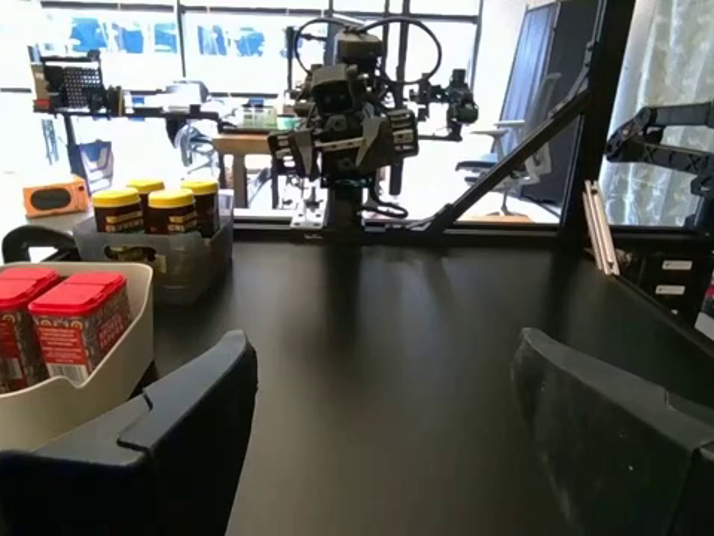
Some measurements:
Query: How far away does the spot at <133, 230> sit from the point where this was shot?
Result: 20.5 inches
Query: Could you estimate how far the spot at <235, 355> is from the camera?
Result: 3.5 inches
Query: the depth at the spot at <305, 158>?
Result: 22.9 inches
